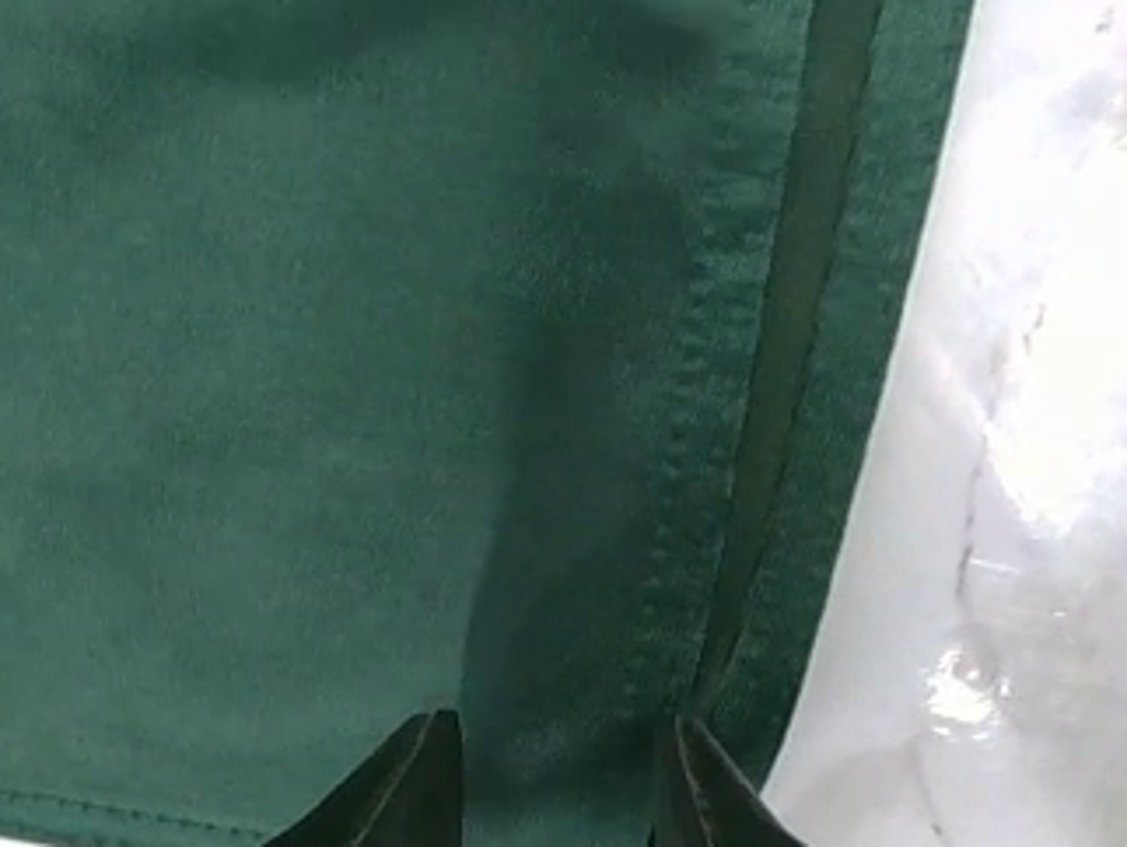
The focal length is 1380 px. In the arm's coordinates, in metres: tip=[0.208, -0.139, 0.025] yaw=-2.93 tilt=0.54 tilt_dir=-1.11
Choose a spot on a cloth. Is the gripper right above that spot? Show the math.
Cloth: at (187, 253)
Where the gripper would land: (565, 699)
Error right in the picture ≈ -0.040 m
Error up in the picture ≈ 0.051 m
Picture right, in the arm's axes = (cos(yaw), sin(yaw)) = (cos(-2.93), sin(-2.93)) = (-0.978, -0.210)
Picture up, in the arm's axes = (-sin(yaw), cos(yaw)) = (0.210, -0.978)
Move = error right × picture right + error up × picture up = -0.040 × (-0.978, -0.210) + 0.051 × (0.210, -0.978) = (0.050, -0.041) m
Goal = tip + move = (0.208, -0.139) + (0.050, -0.041) = (0.258, -0.180) m
Distance to move = √(0.050² + (-0.041)²) = 0.065 m
Lined up (within 0.02 m)? 0.065 ≥ 0.02, so no
